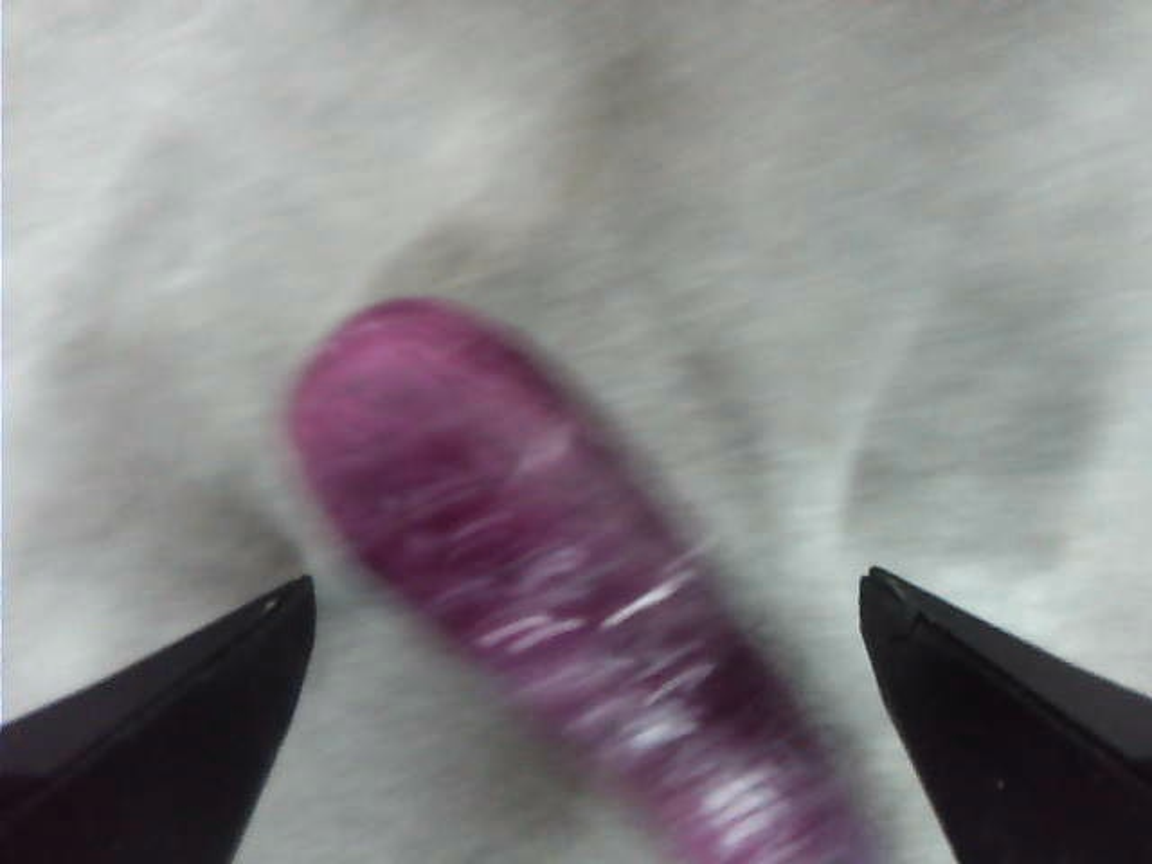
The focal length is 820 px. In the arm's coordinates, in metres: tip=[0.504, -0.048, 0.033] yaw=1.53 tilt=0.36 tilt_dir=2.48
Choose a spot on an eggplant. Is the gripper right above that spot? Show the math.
Eggplant: at (558, 594)
Going straight down, the gripper lands at: (589, 599)
Error right in the picture ≈ -0.008 m
Error up in the picture ≈ 0.008 m
Picture right, in the arm's axes = (cos(yaw), sin(yaw)) = (cos(1.53), sin(1.53)) = (0.041, 0.999)
Picture up, in the arm's axes = (-sin(yaw), cos(yaw)) = (-0.999, 0.041)
Move = error right · picture right + error up · picture up = -0.008 · (0.041, 0.999) + 0.008 · (-0.999, 0.041) = (-0.008, -0.008) m
Target = tip + move = (0.504, -0.048) + (-0.008, -0.008) = (0.496, -0.056) m
Length of the move = √((-0.008)² + (-0.008)²) = 0.011 m
Lined up (within 0.02 m)? 0.011 < 0.02, so yes
